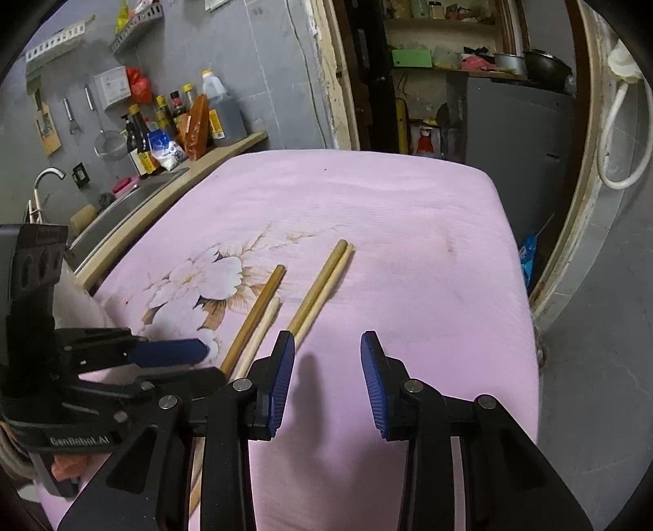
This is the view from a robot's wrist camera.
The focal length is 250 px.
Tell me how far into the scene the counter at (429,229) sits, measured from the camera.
It's about 200 millimetres away.
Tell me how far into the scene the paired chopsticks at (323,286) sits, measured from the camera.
It's about 176 millimetres away.
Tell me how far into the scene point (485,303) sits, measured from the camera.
It's about 137 millimetres away.
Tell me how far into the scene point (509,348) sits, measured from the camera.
It's about 111 millimetres away.
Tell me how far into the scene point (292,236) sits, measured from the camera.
It's about 232 millimetres away.
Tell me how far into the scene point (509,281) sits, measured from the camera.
It's about 144 millimetres away.
